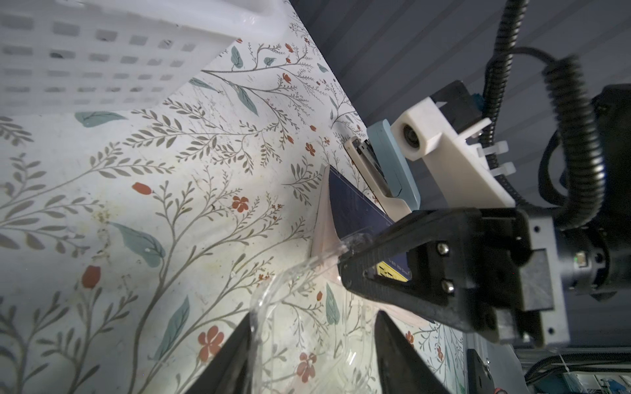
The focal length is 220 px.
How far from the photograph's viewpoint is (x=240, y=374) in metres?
0.07

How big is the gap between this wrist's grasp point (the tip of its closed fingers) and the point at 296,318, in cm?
8.9

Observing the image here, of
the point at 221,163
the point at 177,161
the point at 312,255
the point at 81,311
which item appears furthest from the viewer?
the point at 312,255

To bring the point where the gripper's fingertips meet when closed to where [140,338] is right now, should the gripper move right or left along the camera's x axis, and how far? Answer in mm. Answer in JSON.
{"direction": "left", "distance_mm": 87}

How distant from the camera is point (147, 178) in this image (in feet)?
0.46

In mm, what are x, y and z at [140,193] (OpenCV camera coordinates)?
(-106, -2, 134)

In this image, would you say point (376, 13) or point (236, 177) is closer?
point (236, 177)

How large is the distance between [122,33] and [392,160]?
0.30 meters

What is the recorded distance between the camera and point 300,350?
166mm

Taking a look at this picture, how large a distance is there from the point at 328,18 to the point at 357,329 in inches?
21.28

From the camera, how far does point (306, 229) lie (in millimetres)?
219

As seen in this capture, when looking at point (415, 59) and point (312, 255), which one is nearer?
point (312, 255)

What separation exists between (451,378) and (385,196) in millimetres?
247

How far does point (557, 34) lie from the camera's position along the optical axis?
331mm

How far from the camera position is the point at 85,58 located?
88 millimetres

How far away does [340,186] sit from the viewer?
27.1 cm

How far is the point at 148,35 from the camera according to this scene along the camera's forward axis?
0.293 ft

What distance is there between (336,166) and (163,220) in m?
0.21

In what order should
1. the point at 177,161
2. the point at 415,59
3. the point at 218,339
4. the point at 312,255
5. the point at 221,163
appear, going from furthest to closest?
1. the point at 415,59
2. the point at 312,255
3. the point at 221,163
4. the point at 177,161
5. the point at 218,339

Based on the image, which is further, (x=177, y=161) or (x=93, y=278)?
(x=177, y=161)

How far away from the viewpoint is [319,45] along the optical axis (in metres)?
0.50

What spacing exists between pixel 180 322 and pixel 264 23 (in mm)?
153

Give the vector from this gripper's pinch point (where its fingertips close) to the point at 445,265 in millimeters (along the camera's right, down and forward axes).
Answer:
(71, -16, 25)

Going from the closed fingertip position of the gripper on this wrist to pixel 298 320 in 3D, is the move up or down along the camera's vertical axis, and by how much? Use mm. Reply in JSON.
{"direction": "down", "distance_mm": 41}

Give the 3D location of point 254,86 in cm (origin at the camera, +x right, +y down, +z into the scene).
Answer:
(-6.8, -11.7, 24.9)

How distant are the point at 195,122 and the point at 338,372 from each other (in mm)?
224

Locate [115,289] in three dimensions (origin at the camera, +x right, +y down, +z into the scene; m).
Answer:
(-0.100, 0.043, 0.111)
